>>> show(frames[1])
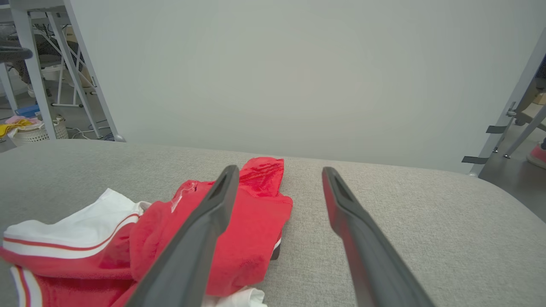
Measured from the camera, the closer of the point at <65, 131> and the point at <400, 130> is the point at <400, 130>.
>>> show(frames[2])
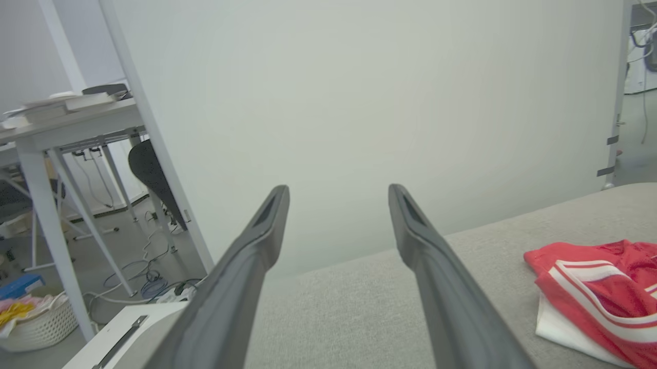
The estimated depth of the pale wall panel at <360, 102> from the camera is 58.3 centimeters.
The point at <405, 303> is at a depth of 32.7 centimeters.
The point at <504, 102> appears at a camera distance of 61.4 centimeters.
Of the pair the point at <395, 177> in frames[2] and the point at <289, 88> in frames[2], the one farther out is the point at <395, 177> in frames[2].
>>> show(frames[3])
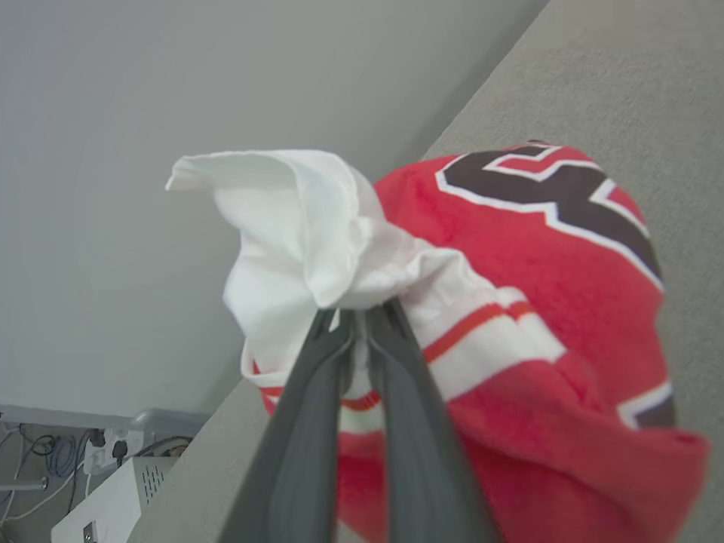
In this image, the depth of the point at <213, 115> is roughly 39.2 centimeters.
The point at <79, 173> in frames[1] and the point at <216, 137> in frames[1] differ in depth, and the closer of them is the point at <79, 173> in frames[1].
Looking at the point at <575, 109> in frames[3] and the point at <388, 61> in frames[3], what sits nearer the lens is the point at <575, 109> in frames[3].
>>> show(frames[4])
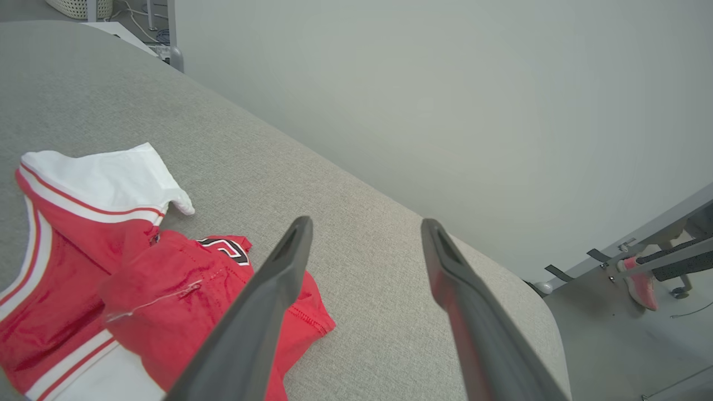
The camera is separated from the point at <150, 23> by 123.2 centimeters.
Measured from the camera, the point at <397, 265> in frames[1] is 5.8 centimeters away.
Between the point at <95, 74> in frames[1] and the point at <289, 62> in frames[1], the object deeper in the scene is the point at <95, 74> in frames[1].
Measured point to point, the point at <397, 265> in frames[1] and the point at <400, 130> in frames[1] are 60.0 centimeters apart.
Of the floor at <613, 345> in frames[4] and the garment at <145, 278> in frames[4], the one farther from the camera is the floor.
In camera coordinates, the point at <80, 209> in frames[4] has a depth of 23.7 centimeters.
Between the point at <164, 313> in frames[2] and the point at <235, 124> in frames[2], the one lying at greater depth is the point at <164, 313> in frames[2].
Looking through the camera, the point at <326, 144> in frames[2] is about 60.7 centimeters away.
